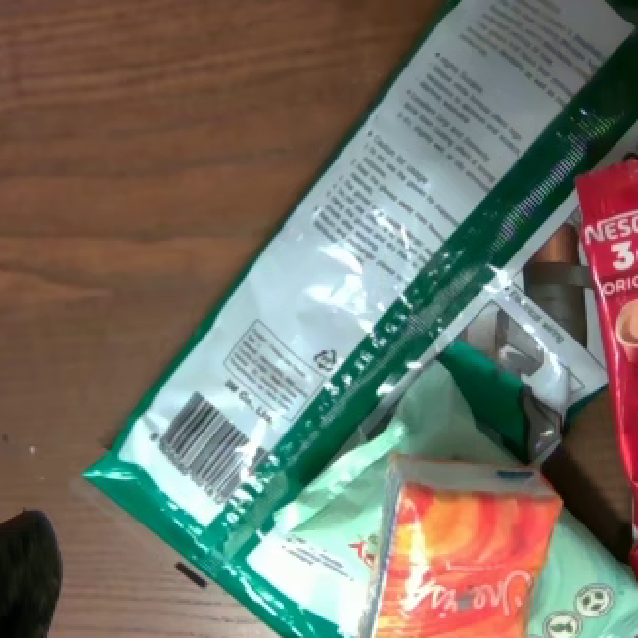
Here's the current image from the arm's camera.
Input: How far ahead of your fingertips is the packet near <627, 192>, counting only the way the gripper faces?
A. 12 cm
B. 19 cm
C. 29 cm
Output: A
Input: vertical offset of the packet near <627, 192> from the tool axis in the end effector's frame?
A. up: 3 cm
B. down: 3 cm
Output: A
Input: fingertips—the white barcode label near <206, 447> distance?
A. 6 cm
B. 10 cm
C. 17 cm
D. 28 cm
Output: C
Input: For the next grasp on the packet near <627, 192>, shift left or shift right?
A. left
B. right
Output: B
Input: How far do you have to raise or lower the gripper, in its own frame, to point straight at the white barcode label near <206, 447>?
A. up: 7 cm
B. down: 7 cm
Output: B
